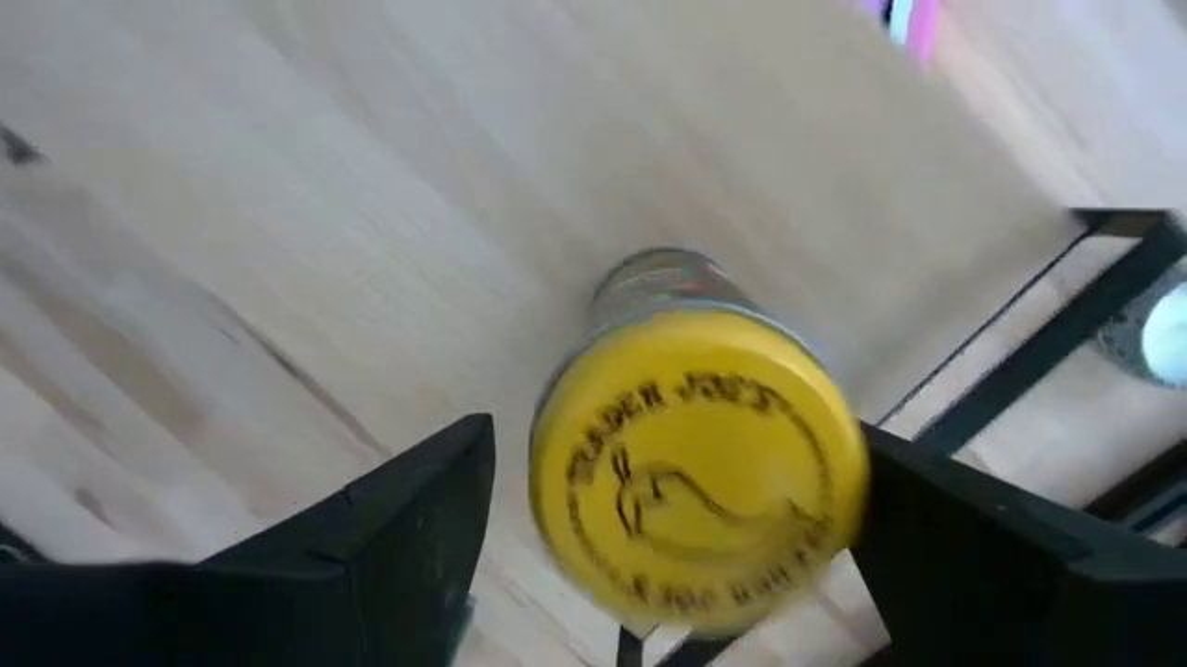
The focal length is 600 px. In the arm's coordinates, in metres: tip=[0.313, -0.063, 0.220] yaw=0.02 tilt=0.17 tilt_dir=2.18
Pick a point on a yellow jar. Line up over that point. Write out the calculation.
Yellow jar: at (696, 464)
Where the gripper would land: (661, 439)
Offset right in the image ≈ 0.005 m
Offset up in the image ≈ 0.007 m (as if seen from straight overhead; perspective puts the point's pixel below the landing spot)
Image right, in the arm's axes = (cos(yaw), sin(yaw)) = (cos(0.02), sin(0.02)) = (1.000, 0.020)
Image up, in the arm's axes = (-sin(yaw), cos(yaw)) = (-0.020, 1.000)
Move = offset right × image right + offset up × image up = 0.005 × (1.000, 0.020) + 0.007 × (-0.020, 1.000) = (0.005, 0.007) m
New position = tip + move = (0.313, -0.063) + (0.005, 0.007) = (0.318, -0.056) m
Distance to move = √(0.005² + 0.007²) = 0.009 m
Lined up already (within 0.02 m)? 0.009 < 0.02, so yes
